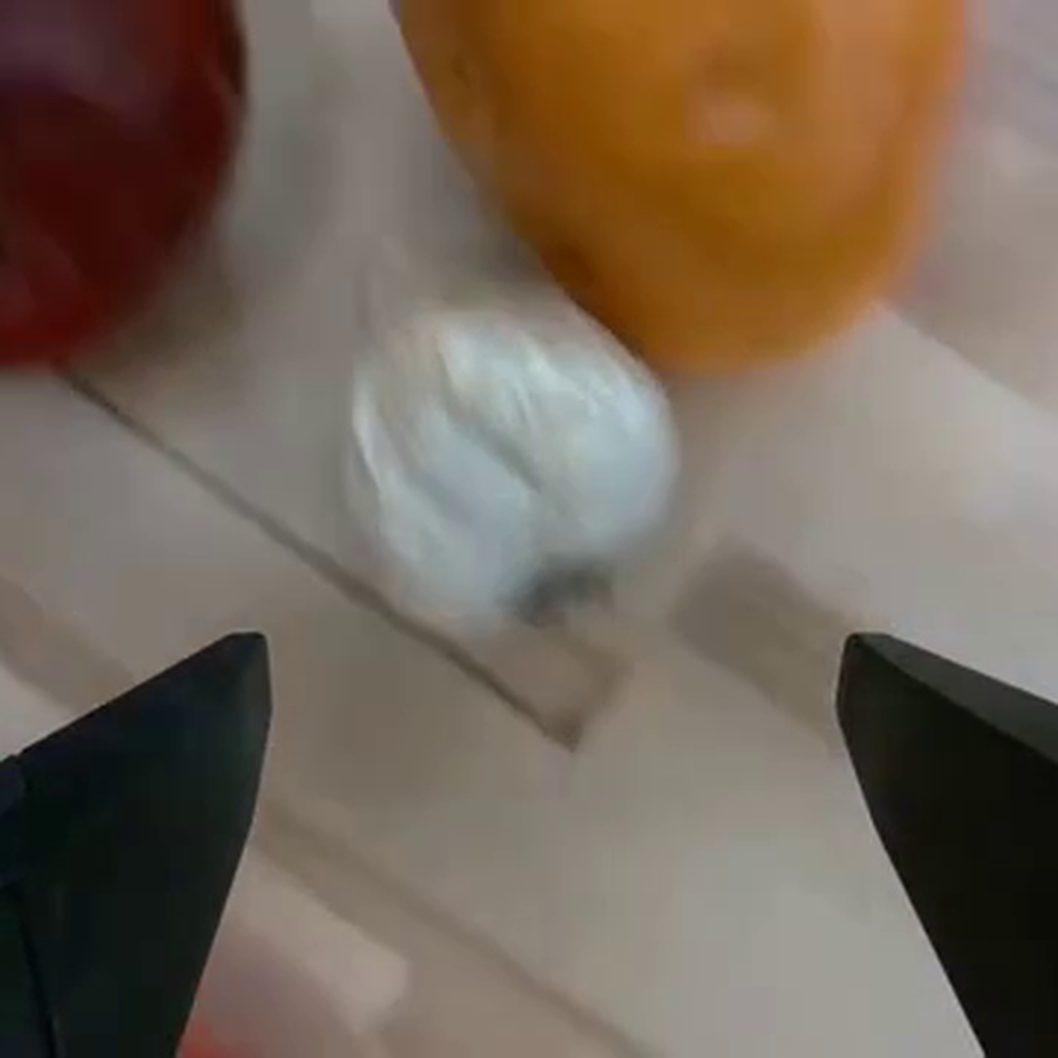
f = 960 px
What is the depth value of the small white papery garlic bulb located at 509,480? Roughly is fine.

11 cm.

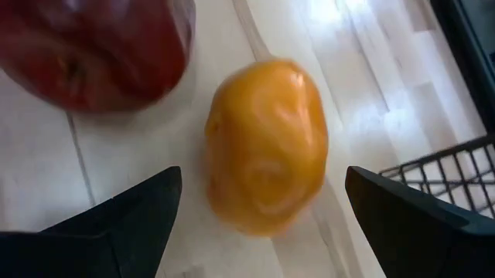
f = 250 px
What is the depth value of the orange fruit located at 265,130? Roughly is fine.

10 cm.

